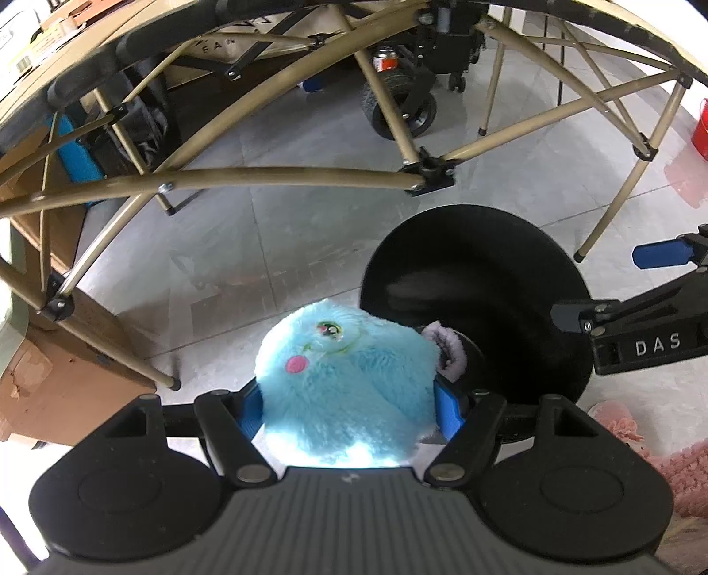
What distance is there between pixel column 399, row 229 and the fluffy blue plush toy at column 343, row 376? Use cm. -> 19.8 centimetres
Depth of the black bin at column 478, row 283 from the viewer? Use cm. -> 39.3 centimetres
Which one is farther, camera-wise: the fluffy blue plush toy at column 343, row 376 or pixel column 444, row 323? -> pixel column 444, row 323
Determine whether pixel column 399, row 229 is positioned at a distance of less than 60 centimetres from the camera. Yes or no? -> yes
